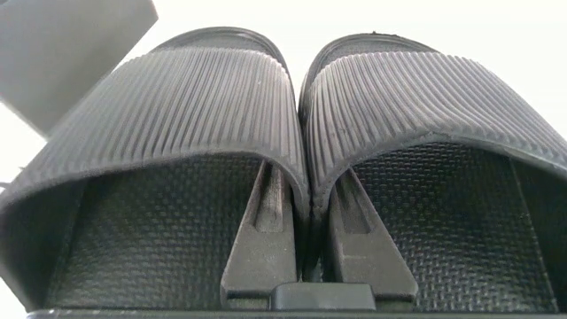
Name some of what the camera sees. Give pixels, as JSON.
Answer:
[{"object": "slippers", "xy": [213, 115]}]

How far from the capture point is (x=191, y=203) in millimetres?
114

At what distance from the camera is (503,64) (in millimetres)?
343

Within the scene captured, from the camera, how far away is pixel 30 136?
406mm

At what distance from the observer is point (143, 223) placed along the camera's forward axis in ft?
0.36

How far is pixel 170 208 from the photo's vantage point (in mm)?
115

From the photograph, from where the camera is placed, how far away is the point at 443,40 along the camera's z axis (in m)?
0.39
